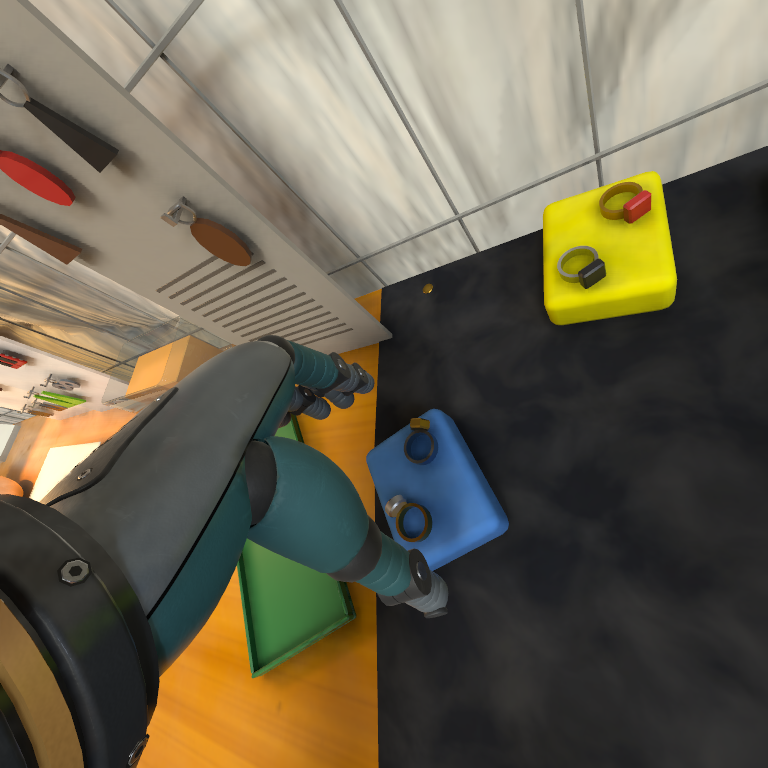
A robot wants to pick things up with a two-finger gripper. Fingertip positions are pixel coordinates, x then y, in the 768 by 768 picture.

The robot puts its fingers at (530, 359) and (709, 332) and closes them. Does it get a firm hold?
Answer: No

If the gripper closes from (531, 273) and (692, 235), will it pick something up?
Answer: Yes

